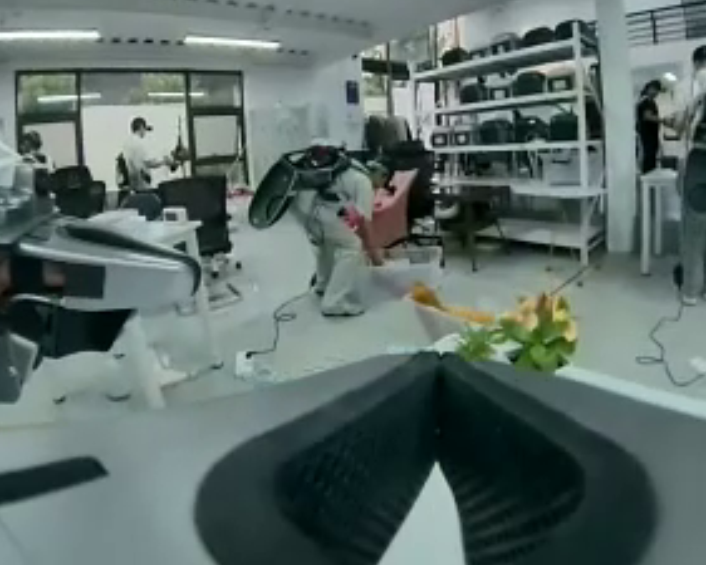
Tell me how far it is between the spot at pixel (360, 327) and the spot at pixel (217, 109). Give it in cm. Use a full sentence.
The distance separating the spot at pixel (360, 327) and the spot at pixel (217, 109) is roughly 448 centimeters.
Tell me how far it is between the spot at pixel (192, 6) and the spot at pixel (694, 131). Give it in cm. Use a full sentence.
The distance separating the spot at pixel (192, 6) and the spot at pixel (694, 131) is roughly 486 centimeters.
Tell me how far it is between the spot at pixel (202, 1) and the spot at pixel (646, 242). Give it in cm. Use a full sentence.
The distance separating the spot at pixel (202, 1) and the spot at pixel (646, 242) is roughly 503 centimeters.
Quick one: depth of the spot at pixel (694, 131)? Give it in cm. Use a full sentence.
By my estimate, the spot at pixel (694, 131) is 140 centimeters from the camera.
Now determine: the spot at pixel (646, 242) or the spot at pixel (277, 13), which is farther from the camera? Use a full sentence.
Ranking the spot at pixel (646, 242) and the spot at pixel (277, 13) by depth, the farther comes out as the spot at pixel (277, 13).
